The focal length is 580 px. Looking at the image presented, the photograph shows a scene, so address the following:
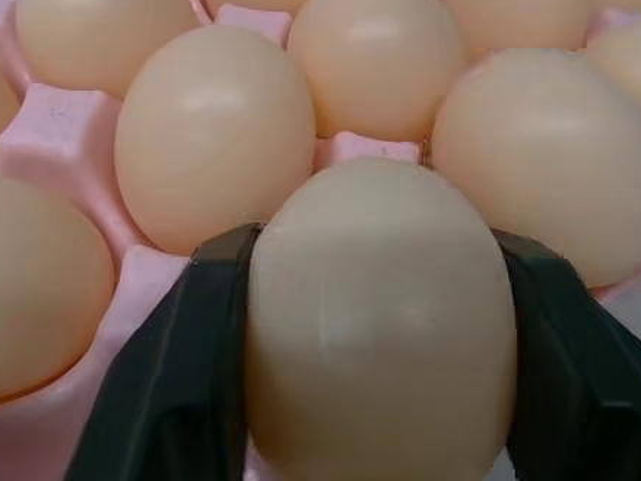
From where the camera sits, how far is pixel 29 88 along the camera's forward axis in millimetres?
117

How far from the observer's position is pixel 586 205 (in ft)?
0.31

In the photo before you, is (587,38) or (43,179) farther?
(587,38)

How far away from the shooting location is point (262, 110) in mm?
102

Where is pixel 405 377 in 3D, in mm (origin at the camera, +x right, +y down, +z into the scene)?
(10, 17, 71)

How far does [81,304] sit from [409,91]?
73 mm

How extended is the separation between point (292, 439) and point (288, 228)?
2.8 cm

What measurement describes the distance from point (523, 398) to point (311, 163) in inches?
2.35

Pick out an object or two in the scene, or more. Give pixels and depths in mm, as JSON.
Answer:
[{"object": "pink corner cup", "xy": [45, 130], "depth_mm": 112}]

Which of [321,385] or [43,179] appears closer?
[321,385]

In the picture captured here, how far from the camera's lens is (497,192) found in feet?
0.33

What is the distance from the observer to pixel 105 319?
0.318ft

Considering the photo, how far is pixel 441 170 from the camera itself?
111 mm

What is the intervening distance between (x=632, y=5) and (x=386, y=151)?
0.10 metres

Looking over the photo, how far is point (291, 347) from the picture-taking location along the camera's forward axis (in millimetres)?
72

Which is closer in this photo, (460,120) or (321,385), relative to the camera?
(321,385)

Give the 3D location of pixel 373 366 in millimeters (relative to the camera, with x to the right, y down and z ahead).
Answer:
(6, 15, 70)

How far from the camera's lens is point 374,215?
0.08m
